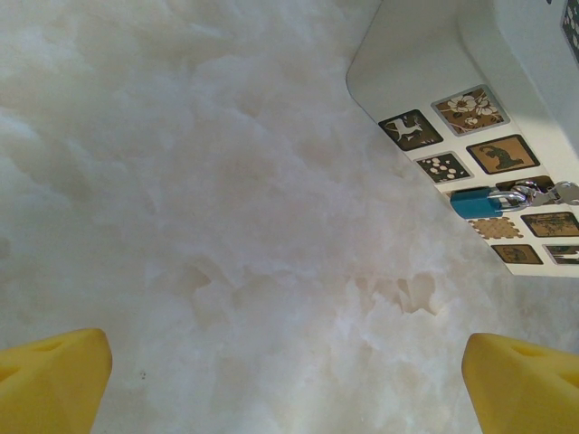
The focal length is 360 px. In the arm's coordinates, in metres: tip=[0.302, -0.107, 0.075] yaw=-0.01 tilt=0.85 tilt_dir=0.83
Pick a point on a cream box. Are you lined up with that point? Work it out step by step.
Cream box: pixel (424, 63)
Spot straight below the gripper: (192, 321)
Gap right in the image: about 0.085 m
Gap up in the image: about 0.117 m
Image right, in the arm's axes = (cos(yaw), sin(yaw)) = (cos(-0.01), sin(-0.01)) = (1.000, -0.010)
Image up, in the arm's axes = (-sin(yaw), cos(yaw)) = (0.010, 1.000)
Move = gap right * image right + gap up * image up = 0.085 * (1.000, -0.010) + 0.117 * (0.010, 1.000) = (0.086, 0.116) m
New position = tip + move = (0.302, -0.107) + (0.086, 0.116) = (0.388, 0.009) m
Distance to move = sqrt(0.086^2 + 0.116^2) = 0.144 m
Lined up (within 0.02 m)? 0.144 >= 0.02, so no
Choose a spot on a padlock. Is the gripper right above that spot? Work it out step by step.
Padlock: pixel (476, 204)
Spot straight below the gripper: (192, 321)
Gap right in the image: about 0.176 m
Gap up in the image: about 0.064 m
Image right, in the arm's axes = (cos(yaw), sin(yaw)) = (cos(-0.01), sin(-0.01)) = (1.000, -0.010)
Image up, in the arm's axes = (-sin(yaw), cos(yaw)) = (0.010, 1.000)
Move = gap right * image right + gap up * image up = 0.176 * (1.000, -0.010) + 0.064 * (0.010, 1.000) = (0.177, 0.062) m
New position = tip + move = (0.302, -0.107) + (0.177, 0.062) = (0.479, -0.045) m
Distance to move = sqrt(0.177^2 + 0.062^2) = 0.188 m
Lined up (within 0.02 m)? 0.188 >= 0.02, so no
